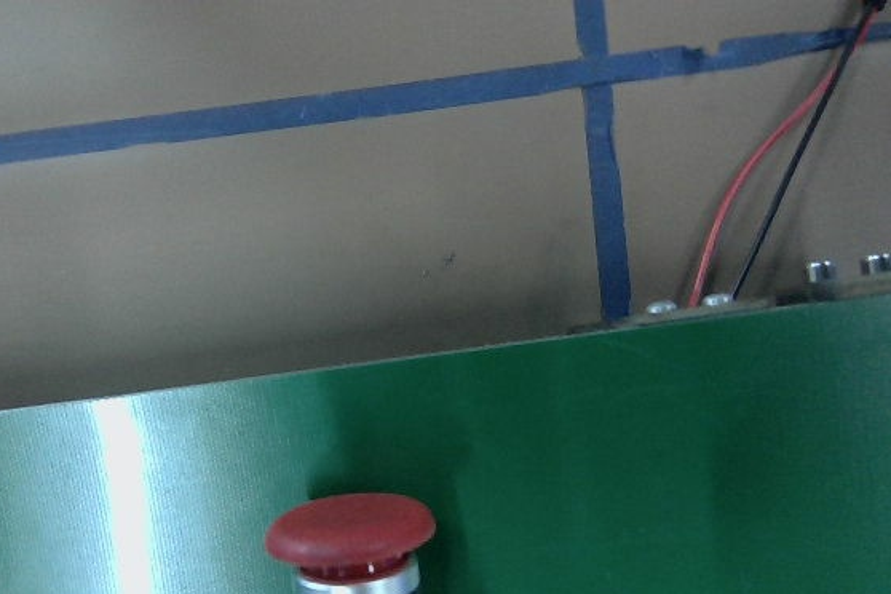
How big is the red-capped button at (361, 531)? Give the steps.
Actual size ≈ 4.0 cm
Endpoints: (269, 531), (433, 531)
Apparent size = 433 − 269 = 164 px
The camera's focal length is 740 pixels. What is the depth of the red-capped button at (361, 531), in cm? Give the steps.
Depth = focal length × actual size / apparent size = 740 × 4.0 / 164 = 18.0 cm
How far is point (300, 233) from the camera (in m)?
0.26
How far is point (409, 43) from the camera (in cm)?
25.6
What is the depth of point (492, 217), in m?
0.26
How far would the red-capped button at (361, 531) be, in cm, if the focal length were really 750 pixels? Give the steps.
Depth = focal length × actual size / apparent size = 750 × 4.0 / 164 = 18.3 cm
